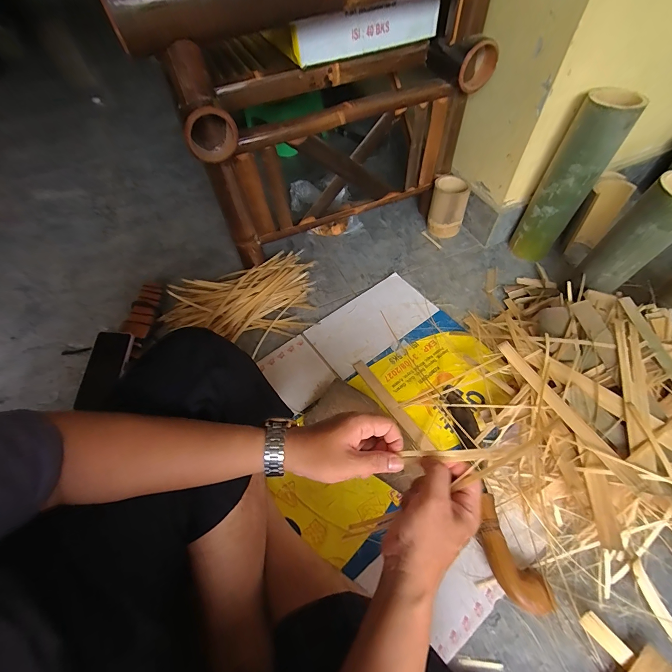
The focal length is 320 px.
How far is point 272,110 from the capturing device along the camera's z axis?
662mm

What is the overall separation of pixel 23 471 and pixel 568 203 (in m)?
0.93

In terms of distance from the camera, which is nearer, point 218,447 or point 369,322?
point 218,447

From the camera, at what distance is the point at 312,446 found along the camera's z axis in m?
0.34

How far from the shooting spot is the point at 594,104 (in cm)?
55.3

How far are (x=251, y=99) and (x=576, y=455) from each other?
833 mm

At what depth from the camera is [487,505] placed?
0.49 m

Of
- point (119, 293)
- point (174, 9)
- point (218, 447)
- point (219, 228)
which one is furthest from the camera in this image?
point (219, 228)

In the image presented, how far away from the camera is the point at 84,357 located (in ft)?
2.34

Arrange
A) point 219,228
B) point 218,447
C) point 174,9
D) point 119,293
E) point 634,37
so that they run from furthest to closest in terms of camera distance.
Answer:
point 219,228 → point 119,293 → point 634,37 → point 174,9 → point 218,447

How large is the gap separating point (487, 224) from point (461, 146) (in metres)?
0.23

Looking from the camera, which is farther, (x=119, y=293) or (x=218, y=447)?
(x=119, y=293)

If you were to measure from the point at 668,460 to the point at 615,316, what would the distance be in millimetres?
241

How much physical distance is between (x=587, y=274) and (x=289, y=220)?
24.61 inches

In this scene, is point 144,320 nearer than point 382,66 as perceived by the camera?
No

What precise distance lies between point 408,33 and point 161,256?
0.76 metres

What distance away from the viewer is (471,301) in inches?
29.05

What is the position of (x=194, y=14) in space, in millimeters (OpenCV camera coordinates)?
(-186, -423, 426)

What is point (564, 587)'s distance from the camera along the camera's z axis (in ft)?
1.48

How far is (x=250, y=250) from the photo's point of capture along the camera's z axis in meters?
0.74

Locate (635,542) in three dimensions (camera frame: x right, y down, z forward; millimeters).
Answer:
(415, 286, 450)

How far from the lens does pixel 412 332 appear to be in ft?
2.27

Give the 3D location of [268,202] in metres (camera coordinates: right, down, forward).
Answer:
(-0.142, -0.282, 0.684)
